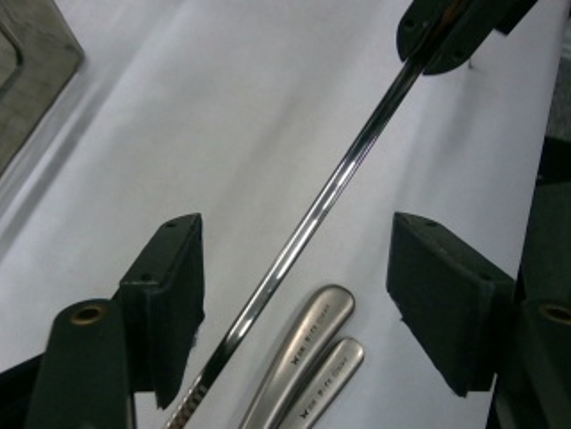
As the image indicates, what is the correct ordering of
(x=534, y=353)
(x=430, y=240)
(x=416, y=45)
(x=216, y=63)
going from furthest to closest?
(x=216, y=63) → (x=416, y=45) → (x=430, y=240) → (x=534, y=353)

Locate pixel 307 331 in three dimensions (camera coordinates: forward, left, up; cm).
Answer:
(16.8, -0.9, -5.0)

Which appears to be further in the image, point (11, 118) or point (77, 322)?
point (11, 118)

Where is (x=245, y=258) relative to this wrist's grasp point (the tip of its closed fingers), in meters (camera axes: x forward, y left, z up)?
(0.066, 0.023, -0.013)

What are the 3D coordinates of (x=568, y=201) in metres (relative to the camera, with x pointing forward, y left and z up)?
(0.265, -0.187, 0.009)

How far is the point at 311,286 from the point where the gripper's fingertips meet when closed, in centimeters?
6.9

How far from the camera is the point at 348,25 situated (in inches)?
8.99

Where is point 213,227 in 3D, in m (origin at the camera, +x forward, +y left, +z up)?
(0.184, 0.035, -0.006)

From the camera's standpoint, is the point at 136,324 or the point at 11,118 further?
the point at 11,118

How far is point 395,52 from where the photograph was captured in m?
0.223

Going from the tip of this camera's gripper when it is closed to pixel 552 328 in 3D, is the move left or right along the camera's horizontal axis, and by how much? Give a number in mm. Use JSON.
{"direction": "right", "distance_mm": 39}

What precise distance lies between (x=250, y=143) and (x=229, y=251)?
58mm

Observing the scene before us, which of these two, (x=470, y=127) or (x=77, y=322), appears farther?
(x=470, y=127)

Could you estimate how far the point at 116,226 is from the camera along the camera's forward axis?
182 mm

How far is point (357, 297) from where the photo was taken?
17.6 cm

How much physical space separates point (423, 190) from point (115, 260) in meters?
0.153

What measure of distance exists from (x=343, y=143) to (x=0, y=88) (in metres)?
0.163

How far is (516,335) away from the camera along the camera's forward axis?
67 mm

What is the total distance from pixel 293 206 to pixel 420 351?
3.36 inches

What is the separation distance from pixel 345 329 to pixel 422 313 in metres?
0.087

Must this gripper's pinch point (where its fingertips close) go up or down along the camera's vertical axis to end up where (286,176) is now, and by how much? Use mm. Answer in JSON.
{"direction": "up", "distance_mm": 27}

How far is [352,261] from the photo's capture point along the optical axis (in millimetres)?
181

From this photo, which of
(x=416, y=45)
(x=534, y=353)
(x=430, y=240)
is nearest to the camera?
(x=534, y=353)

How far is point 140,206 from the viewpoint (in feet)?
0.611

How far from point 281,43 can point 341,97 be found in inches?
1.93

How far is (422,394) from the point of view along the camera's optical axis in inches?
6.46

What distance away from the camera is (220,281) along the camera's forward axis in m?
0.176
